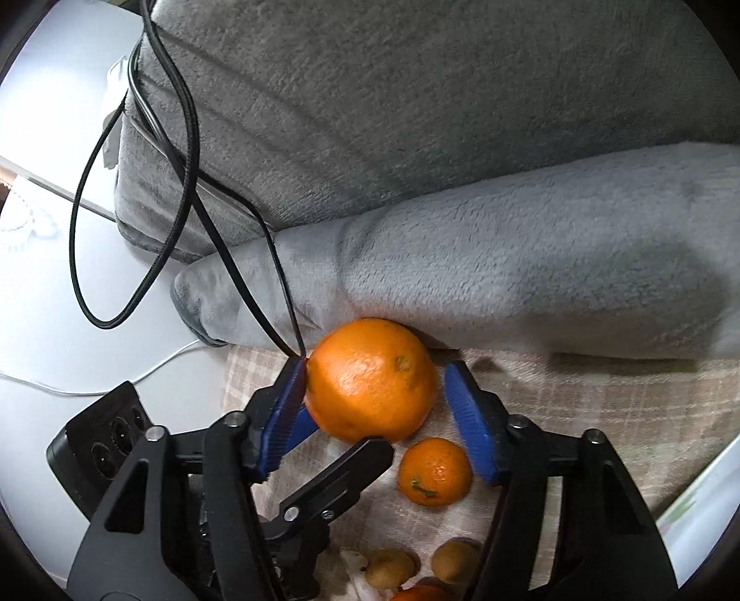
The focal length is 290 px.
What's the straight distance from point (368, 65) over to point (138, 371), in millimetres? 375 millimetres
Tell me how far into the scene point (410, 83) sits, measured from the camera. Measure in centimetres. 6.5 centimetres
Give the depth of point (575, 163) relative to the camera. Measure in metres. 0.070 metres
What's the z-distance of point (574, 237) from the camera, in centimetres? 6.9 centimetres
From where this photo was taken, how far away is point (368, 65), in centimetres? 6.0 centimetres
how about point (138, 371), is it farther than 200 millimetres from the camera yes
